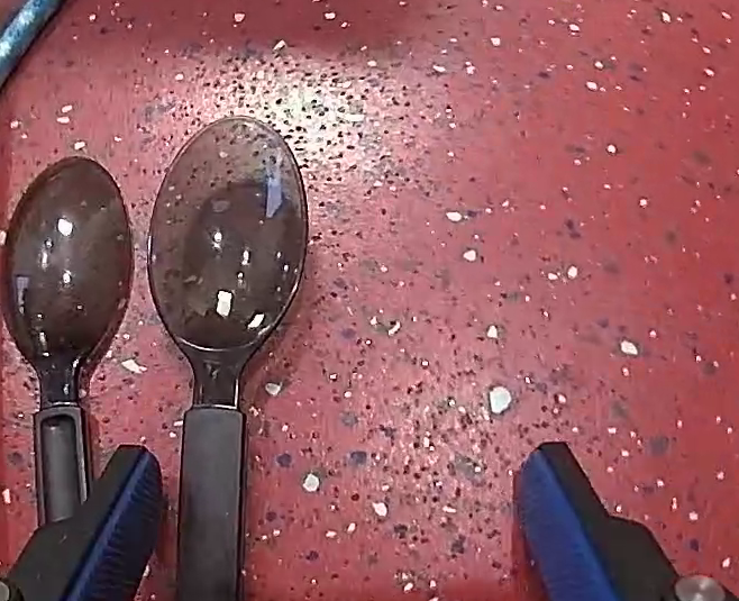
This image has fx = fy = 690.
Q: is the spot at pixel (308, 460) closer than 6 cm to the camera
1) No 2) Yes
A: 1
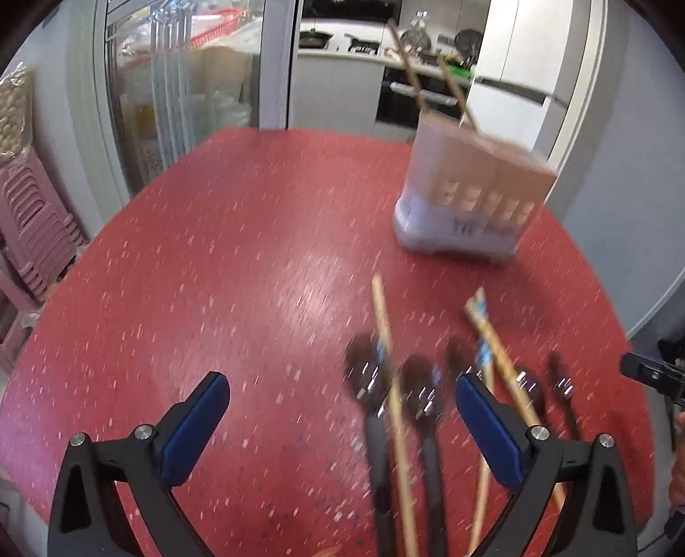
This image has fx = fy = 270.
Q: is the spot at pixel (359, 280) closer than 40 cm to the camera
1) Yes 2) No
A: 1
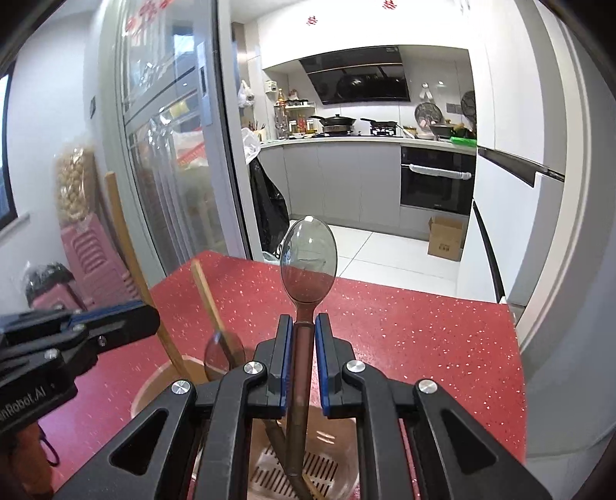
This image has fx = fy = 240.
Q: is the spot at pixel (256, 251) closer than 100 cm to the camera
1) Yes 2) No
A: 1
